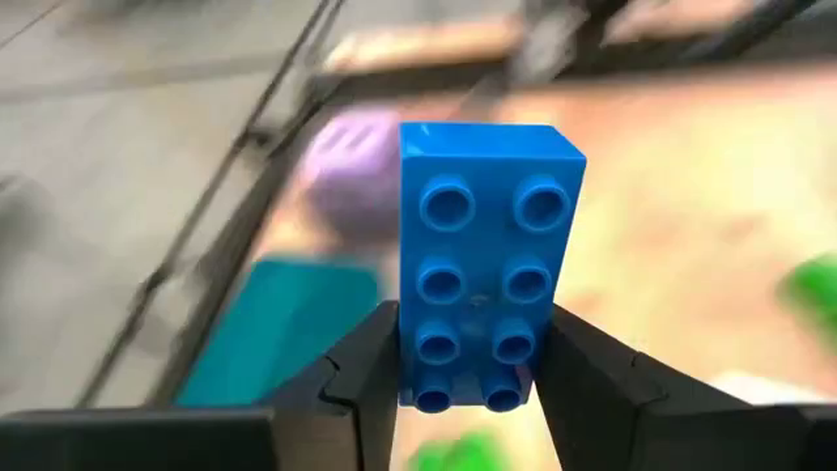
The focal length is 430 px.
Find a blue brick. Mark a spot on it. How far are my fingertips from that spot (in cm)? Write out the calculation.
Where the fingertips would meet: at (461, 314), depth ≈ 11.0 cm
Blue brick: at (487, 249), depth ≈ 7.8 cm
Ahead = object depth − fingertip depth = 7.8 − 11.0 = -3.2 cm
Right of the fingertips ≈ 0.2 cm
Down from the fingertips ≈ -1.7 cm
Total distance = √(ahead² + right² + down²) = √((-3.2)² + 0.2² + (-1.7)²) = 3.6 cm
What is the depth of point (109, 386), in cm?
140.5
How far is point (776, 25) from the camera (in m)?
0.43
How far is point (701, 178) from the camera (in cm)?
37.6
